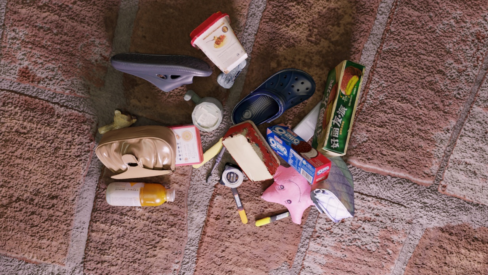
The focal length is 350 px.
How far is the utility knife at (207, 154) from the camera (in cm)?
101.7
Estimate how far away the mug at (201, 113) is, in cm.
94.6
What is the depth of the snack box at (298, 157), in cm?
92.8
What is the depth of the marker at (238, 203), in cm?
105.6
